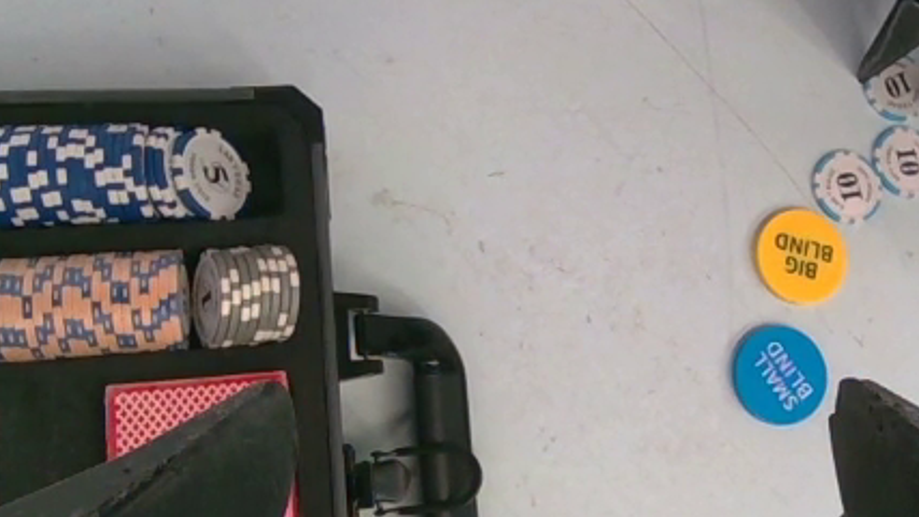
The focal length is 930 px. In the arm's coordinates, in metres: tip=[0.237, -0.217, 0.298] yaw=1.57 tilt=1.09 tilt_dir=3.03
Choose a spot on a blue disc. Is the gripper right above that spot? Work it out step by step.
Blue disc: pixel (778, 371)
Spot straight below the gripper: (435, 448)
Gap right in the picture ≈ 0.172 m
Gap up in the picture ≈ 0.039 m
Picture right, in the arm's axes = (cos(yaw), sin(yaw)) = (cos(1.57), sin(1.57)) = (0.001, 1.000)
Picture up, in the arm's axes = (-sin(yaw), cos(yaw)) = (-1.000, 0.001)
Move = gap right × picture right + gap up × picture up = 0.172 × (0.001, 1.000) + 0.039 × (-1.000, 0.001) = (-0.039, 0.172) m
Goal = tip + move = (0.237, -0.217) + (-0.039, 0.172) = (0.198, -0.045) m
Length of the move = √((-0.039)² + 0.172²) = 0.176 m
Lined up (within 0.02 m)? 0.176 ≥ 0.02, so no
